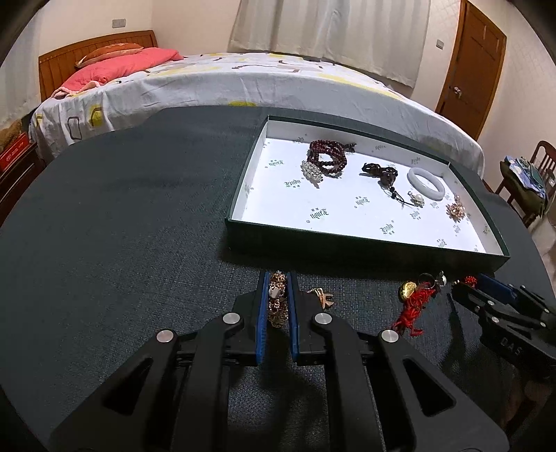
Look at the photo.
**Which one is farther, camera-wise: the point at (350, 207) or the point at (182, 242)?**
point at (350, 207)

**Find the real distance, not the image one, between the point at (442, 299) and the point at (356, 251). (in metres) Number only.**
0.106

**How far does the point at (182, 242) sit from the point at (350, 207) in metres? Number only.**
0.162

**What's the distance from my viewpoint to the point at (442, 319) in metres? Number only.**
0.130

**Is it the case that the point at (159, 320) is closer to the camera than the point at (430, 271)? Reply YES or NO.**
YES

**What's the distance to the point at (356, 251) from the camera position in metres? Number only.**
0.144

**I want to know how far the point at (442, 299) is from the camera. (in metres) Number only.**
0.144

